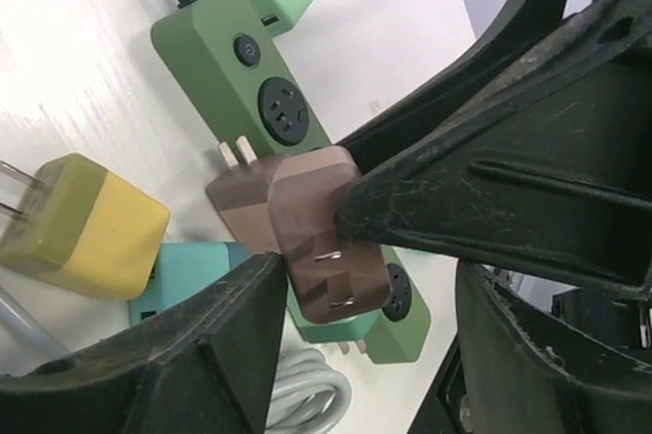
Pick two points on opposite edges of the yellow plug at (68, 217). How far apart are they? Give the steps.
Actual size ≈ 4.3 cm
Edge pixels: (47, 280), (89, 161)
Size in the image = √((89 − 47)² + (280 − 161)²) = 126 px
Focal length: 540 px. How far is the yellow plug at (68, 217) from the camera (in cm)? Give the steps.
Distance from the camera = focal length × actual size / size in the image = 540 × 4.3 / 126 = 18.4 cm
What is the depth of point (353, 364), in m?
0.339
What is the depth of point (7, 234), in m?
0.182
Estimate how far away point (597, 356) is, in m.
0.078
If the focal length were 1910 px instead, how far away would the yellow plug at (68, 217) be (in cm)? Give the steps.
Distance from the camera = focal length × actual size / size in the image = 1910 × 4.3 / 126 = 65.2 cm
